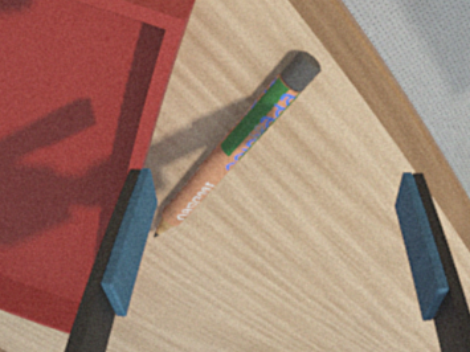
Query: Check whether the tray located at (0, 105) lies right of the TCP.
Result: No.
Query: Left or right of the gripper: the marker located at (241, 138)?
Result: Left.
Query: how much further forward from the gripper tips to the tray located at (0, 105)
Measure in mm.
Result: 68 mm.
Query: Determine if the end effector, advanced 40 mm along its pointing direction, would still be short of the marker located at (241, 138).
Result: Yes.
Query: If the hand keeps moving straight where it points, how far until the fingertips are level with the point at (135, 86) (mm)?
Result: 70 mm.
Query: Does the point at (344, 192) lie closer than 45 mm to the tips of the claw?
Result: No.
